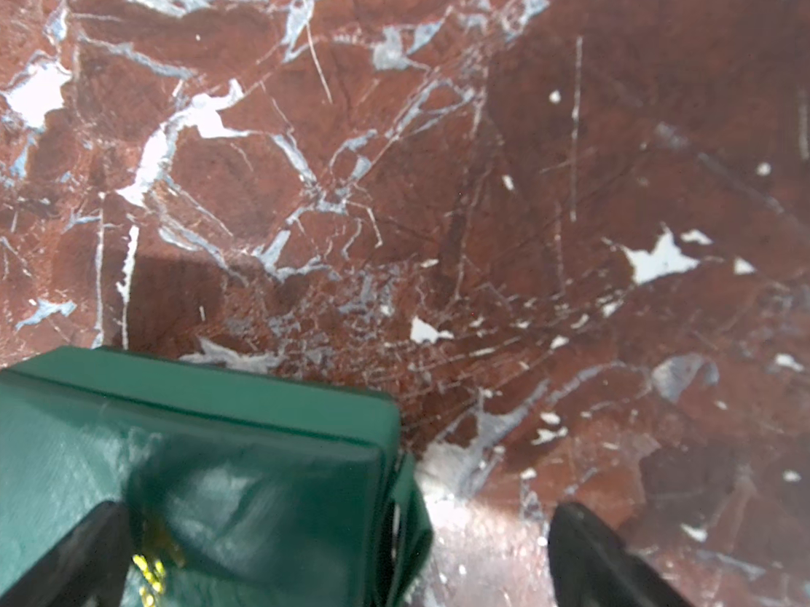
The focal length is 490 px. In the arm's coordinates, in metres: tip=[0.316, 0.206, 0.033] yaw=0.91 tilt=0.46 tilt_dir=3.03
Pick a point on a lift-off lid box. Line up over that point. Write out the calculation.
Lift-off lid box: pixel (198, 484)
Going straight down, the gripper lands at: (336, 522)
Error right in the image ≈ -0.025 m
Error up in the image ≈ 0.007 m
Image right, in the arm's axes = (cos(yaw), sin(yaw)) = (cos(0.91), sin(0.91)) = (0.614, 0.790)
Image up, in the arm's axes = (-sin(yaw), cos(yaw)) = (-0.790, 0.614)
Move = error right × image right + error up × image up = -0.025 × (0.614, 0.790) + 0.007 × (-0.790, 0.614) = (-0.021, -0.015) m
Goal = tip + move = (0.316, 0.206) + (-0.021, -0.015) = (0.295, 0.191) m
Length of the move = √((-0.021)² + (-0.015)²) = 0.026 m
Lined up already (within 0.02 m)? 0.026 ≥ 0.02, so no
